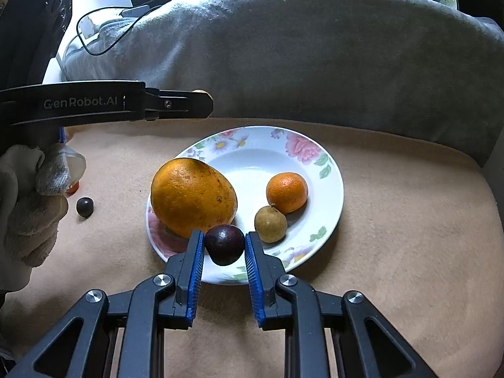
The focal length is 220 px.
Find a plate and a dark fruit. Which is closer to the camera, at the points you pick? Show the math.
Plate: pixel (331, 166), depth ~ 18.5 cm
Dark fruit: pixel (225, 245), depth ~ 11.2 cm
Compare the depths: 11.2 < 18.5
Answer: dark fruit
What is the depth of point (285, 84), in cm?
23.8
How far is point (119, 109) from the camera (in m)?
0.085
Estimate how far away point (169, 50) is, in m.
0.260
